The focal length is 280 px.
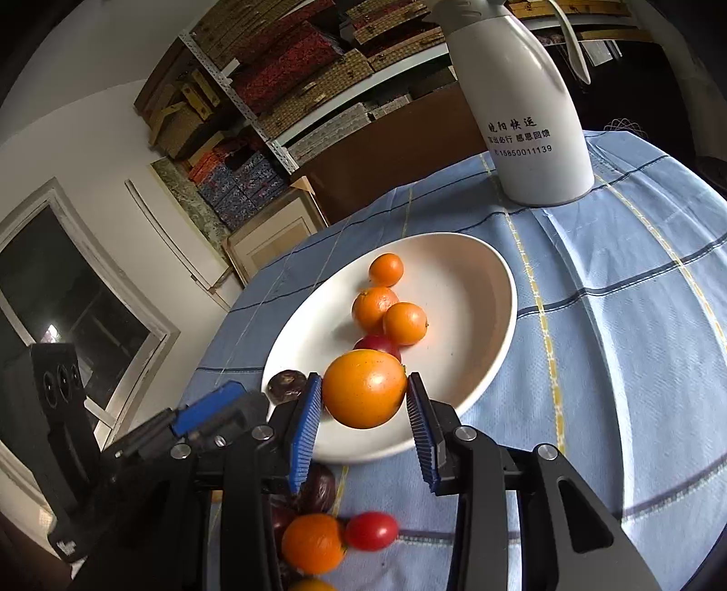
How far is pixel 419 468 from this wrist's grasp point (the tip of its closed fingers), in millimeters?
87

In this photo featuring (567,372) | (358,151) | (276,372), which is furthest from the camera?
(358,151)

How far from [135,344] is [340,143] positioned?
1363mm

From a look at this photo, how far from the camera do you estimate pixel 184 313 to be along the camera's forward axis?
122.0 cm

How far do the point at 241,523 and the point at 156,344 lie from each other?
151.3 cm

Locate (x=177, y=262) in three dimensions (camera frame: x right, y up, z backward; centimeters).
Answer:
(-99.2, 25.2, -122.3)

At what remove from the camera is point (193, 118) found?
1002 mm

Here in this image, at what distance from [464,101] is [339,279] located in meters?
0.947

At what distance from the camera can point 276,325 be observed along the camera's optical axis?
0.442 metres

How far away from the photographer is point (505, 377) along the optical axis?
0.585 ft

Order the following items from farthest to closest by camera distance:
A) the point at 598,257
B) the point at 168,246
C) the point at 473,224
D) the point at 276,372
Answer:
the point at 168,246 → the point at 473,224 → the point at 276,372 → the point at 598,257

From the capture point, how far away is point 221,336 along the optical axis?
551mm

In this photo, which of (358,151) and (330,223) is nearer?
(358,151)

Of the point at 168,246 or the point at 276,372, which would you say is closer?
the point at 276,372

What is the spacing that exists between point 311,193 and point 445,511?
4.007 feet

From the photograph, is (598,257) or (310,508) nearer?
(310,508)

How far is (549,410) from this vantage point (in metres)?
0.141

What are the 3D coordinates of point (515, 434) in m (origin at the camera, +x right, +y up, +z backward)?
(0.094, -0.079, -0.145)

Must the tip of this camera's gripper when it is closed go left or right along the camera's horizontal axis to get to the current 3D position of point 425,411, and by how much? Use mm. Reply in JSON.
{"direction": "right", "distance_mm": 19}

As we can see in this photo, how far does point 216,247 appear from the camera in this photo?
4.715ft

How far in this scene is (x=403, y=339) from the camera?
226mm

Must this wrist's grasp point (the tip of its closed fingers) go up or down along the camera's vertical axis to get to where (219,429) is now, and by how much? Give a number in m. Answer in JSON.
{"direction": "down", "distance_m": 0.026}

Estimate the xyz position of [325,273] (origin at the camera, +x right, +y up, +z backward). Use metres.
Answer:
(-0.069, 0.061, -0.472)

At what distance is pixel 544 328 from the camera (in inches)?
7.20

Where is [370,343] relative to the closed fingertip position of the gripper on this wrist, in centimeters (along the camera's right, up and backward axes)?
(0.3, 1.1, -8.6)

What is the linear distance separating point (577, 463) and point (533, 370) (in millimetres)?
75

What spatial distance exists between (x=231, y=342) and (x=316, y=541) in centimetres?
44.6
